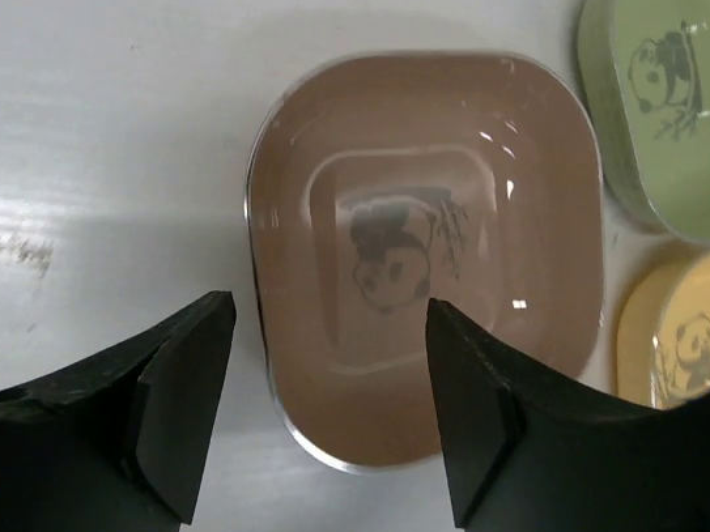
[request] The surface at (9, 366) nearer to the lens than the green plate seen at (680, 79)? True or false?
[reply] true
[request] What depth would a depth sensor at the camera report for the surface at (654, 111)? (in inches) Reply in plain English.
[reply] In camera coordinates, the surface at (654, 111) has a depth of 10.3 inches.
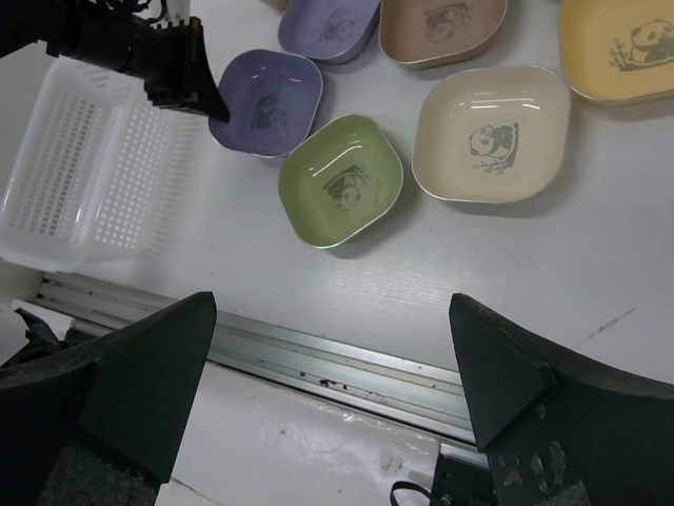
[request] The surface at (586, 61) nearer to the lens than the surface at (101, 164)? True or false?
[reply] true
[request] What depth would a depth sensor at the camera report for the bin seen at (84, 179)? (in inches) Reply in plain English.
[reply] In camera coordinates, the bin seen at (84, 179) has a depth of 29.0 inches.
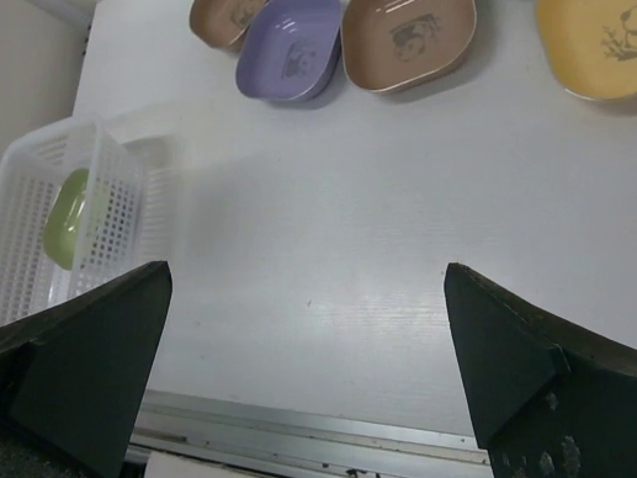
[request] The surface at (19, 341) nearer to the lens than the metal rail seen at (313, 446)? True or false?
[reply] true
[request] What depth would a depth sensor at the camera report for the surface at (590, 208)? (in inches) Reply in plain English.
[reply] In camera coordinates, the surface at (590, 208) has a depth of 15.2 inches.
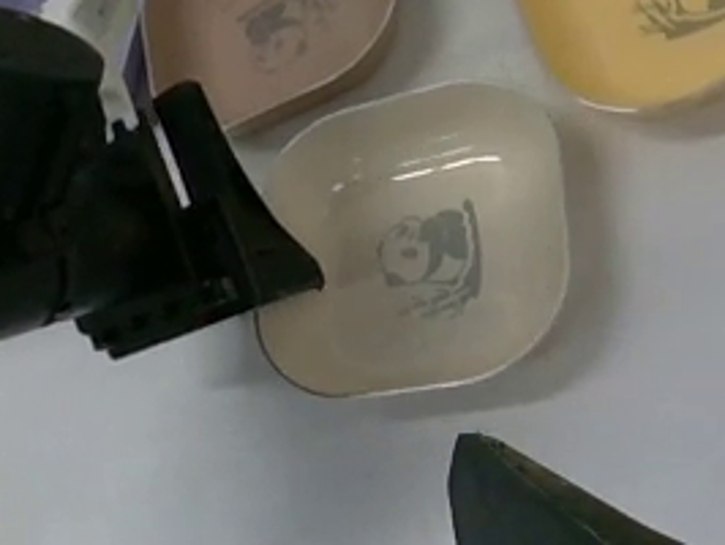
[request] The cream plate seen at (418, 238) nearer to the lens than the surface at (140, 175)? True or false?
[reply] false
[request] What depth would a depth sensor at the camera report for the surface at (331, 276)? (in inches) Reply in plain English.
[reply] In camera coordinates, the surface at (331, 276) has a depth of 20.8 inches.
